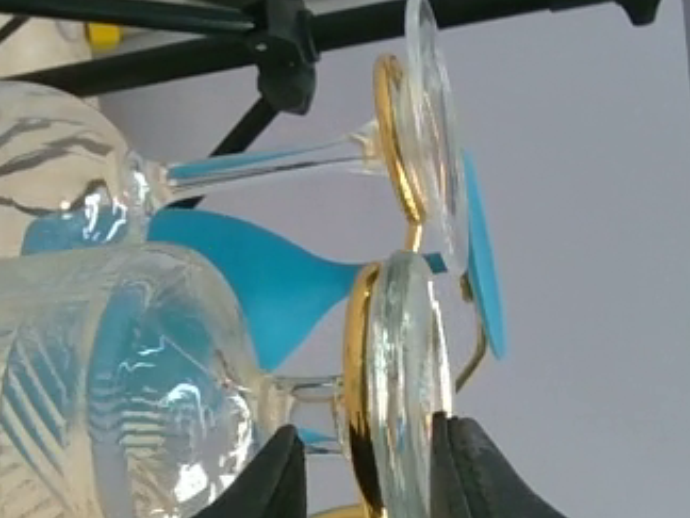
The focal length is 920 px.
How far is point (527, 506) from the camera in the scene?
10.2 cm

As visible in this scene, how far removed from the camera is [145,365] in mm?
149

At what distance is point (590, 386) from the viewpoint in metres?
0.849

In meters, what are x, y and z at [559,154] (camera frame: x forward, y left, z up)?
(0.860, -0.200, 0.096)

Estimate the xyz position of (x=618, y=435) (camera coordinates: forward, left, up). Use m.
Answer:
(0.843, -0.256, -0.166)

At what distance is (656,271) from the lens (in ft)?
2.754

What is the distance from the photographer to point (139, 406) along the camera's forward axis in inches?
5.73

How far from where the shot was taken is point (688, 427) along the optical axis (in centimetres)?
83.0

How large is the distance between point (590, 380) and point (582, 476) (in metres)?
0.091

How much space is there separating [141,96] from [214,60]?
500 millimetres

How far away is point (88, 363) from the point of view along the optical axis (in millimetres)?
146

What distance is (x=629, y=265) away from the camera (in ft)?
2.771

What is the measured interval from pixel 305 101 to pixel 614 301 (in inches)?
19.22

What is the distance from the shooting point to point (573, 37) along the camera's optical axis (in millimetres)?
860

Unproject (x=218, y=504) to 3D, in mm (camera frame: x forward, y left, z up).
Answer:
(104, 14, -28)
